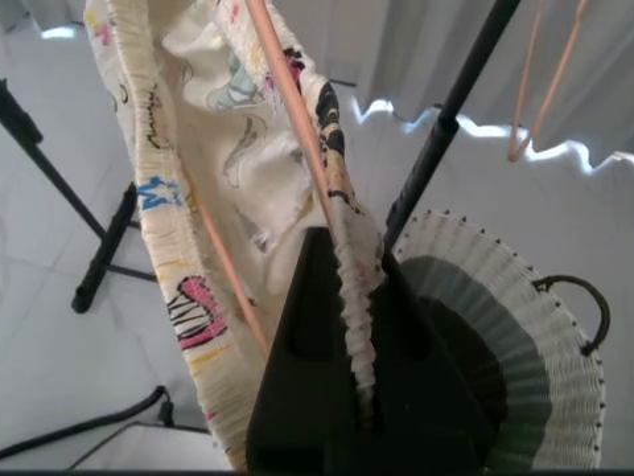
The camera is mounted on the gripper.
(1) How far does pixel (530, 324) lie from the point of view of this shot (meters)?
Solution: Approximately 0.85 m.
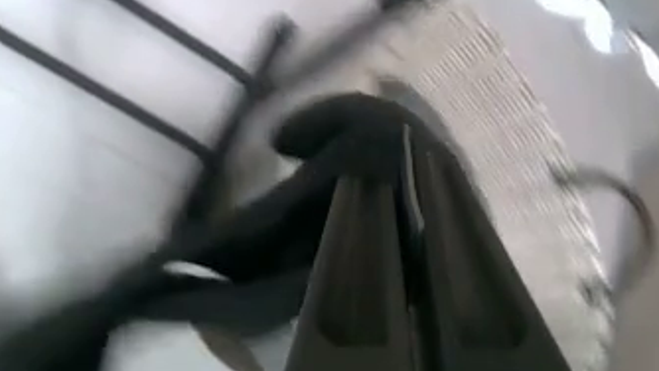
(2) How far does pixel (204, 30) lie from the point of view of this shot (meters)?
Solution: Approximately 1.01 m.
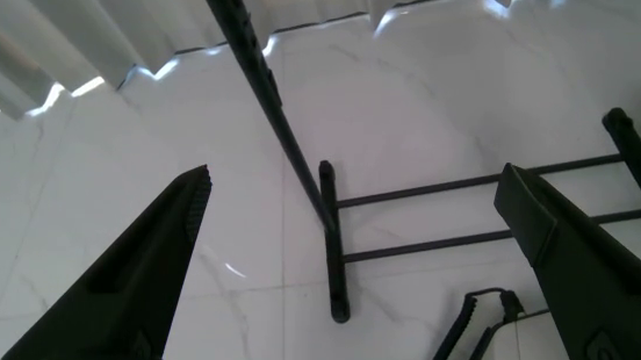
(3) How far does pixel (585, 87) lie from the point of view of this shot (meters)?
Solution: Approximately 0.98 m.
